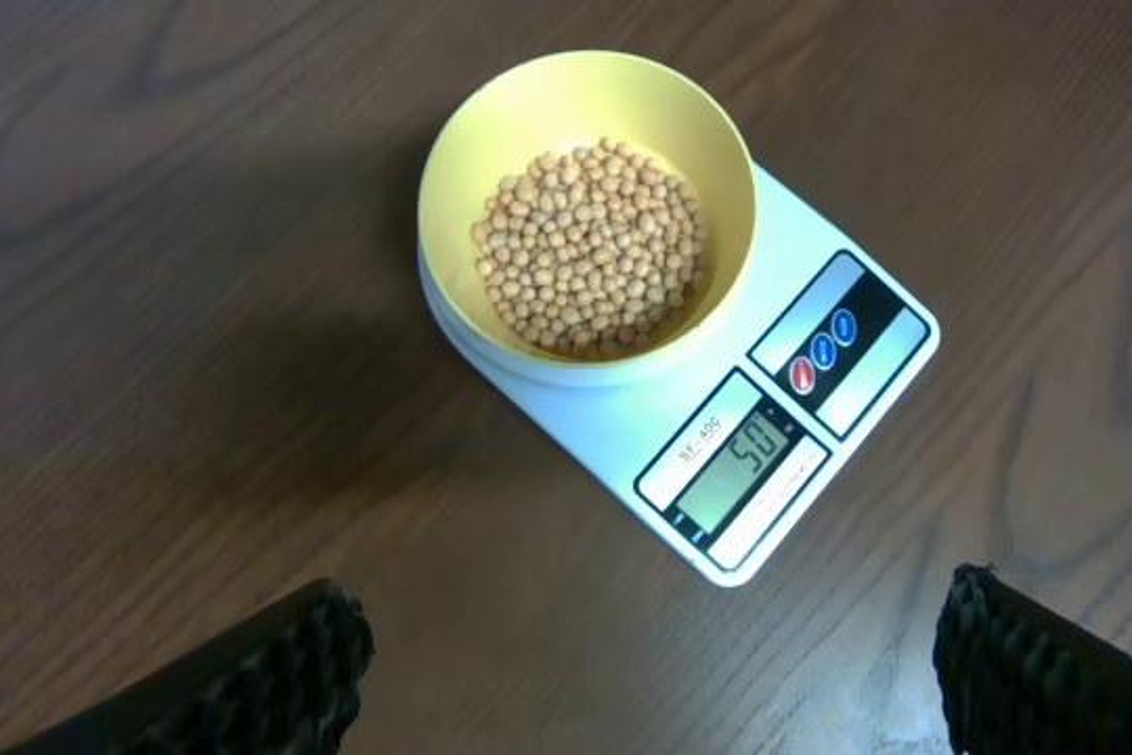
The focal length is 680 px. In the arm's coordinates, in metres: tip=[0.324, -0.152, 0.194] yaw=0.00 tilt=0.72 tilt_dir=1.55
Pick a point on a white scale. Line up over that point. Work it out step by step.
White scale: at (820, 420)
Going straight down, the gripper lands at: (646, 582)
Error right in the image ≈ 0.074 m
Error up in the image ≈ 0.067 m
Image right, in the arm's axes = (cos(yaw), sin(yaw)) = (cos(0.00), sin(0.00)) = (1.000, 0.000)
Image up, in the arm's axes = (-sin(yaw), cos(yaw)) = (0.000, 1.000)
Move = error right × image right + error up × image up = 0.074 × (1.000, 0.000) + 0.067 × (0.000, 1.000) = (0.074, 0.067) m
New position = tip + move = (0.324, -0.152) + (0.074, 0.067) = (0.398, -0.085) m
Distance to move = √(0.074² + 0.067²) = 0.100 m
Lined up to begin with (within 0.02 m)? 0.100 ≥ 0.02, so no
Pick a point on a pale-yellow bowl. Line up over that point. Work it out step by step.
Pale-yellow bowl: at (588, 200)
Going straight down, the gripper lands at: (646, 582)
Error right in the image ≈ -0.025 m
Error up in the image ≈ 0.150 m
Image right, in the arm's axes = (cos(yaw), sin(yaw)) = (cos(0.00), sin(0.00)) = (1.000, 0.000)
Image up, in the arm's axes = (-sin(yaw), cos(yaw)) = (0.000, 1.000)
Move = error right × image right + error up × image up = -0.025 × (1.000, 0.000) + 0.150 × (0.000, 1.000) = (-0.025, 0.150) m
New position = tip + move = (0.324, -0.152) + (-0.025, 0.150) = (0.299, -0.002) m
Distance to move = √((-0.025)² + 0.150²) = 0.152 m
Lined up to begin with (within 0.02 m)? 0.152 ≥ 0.02, so no
